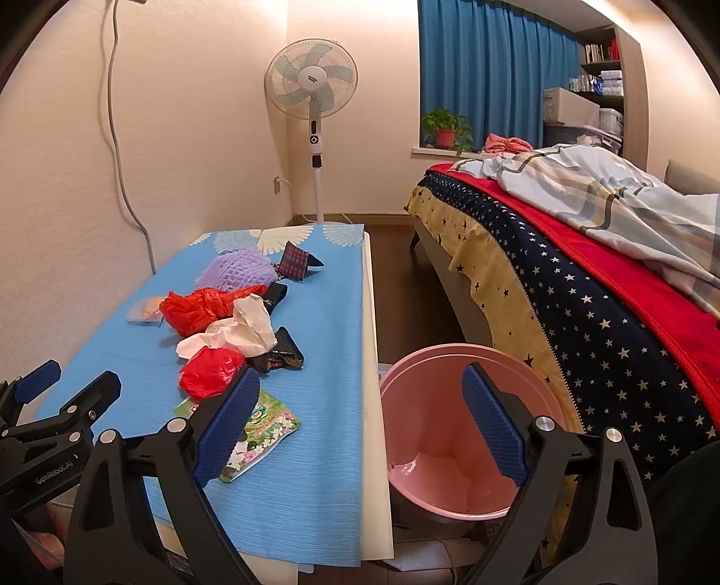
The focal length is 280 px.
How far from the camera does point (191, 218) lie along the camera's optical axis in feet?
2.036

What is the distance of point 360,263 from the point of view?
0.486 metres

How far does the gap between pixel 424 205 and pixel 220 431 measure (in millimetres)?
1113

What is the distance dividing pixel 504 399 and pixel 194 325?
14.53 inches

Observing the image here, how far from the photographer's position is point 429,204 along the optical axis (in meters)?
0.954

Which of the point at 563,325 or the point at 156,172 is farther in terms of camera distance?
the point at 156,172

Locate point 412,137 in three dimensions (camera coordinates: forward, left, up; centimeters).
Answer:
(141.5, -30.9, 92.5)

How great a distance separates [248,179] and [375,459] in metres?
1.085

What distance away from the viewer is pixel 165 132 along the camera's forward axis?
44.1cm

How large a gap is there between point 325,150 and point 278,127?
1.039ft

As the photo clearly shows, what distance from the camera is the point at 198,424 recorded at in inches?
2.60

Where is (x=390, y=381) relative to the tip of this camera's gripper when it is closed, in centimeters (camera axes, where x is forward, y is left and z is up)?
(20.6, -3.8, -7.1)

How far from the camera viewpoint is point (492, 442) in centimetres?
7.5

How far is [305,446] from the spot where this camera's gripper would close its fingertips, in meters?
0.137

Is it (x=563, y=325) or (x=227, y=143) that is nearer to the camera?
(x=563, y=325)

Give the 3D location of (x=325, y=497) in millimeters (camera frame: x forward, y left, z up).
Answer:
(173, 26, -157)

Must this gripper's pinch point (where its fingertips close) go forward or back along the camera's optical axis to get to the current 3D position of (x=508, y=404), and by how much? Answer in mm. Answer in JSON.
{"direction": "back", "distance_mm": 54}

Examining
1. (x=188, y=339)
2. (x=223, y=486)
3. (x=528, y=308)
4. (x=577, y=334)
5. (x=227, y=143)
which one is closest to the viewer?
(x=223, y=486)

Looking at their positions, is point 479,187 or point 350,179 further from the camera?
point 350,179

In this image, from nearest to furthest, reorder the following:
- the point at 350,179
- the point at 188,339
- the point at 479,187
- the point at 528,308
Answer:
1. the point at 188,339
2. the point at 528,308
3. the point at 479,187
4. the point at 350,179

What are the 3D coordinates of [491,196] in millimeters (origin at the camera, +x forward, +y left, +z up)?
(519, -281, 212)

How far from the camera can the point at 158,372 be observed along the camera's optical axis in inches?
10.83

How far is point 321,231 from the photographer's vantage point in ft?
2.150

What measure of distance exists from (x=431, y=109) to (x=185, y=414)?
2.362 m

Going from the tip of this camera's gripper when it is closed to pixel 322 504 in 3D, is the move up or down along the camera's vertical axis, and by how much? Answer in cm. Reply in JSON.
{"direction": "down", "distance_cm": 12.4}

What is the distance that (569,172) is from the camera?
1.382 ft

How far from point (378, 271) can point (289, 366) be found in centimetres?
94.4
